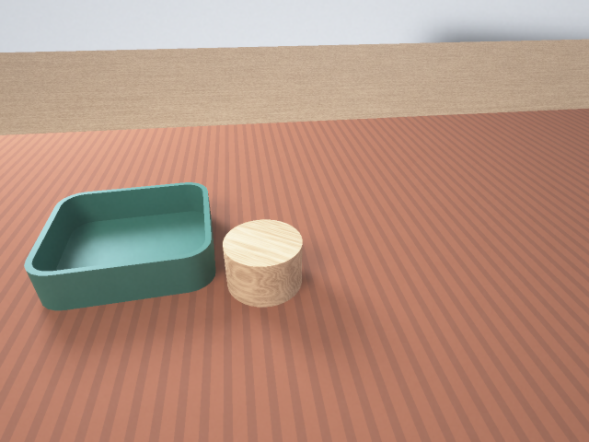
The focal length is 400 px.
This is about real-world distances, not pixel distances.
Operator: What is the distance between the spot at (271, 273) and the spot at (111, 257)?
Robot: 13.5 cm
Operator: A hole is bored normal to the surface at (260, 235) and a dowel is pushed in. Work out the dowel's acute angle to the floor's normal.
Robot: 0°
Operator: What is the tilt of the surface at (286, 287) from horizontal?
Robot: 90°
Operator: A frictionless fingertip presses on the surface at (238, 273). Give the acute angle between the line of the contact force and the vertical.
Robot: 90°
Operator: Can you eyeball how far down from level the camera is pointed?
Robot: 33°
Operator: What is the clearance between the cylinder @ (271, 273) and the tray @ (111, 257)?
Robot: 1.0 cm
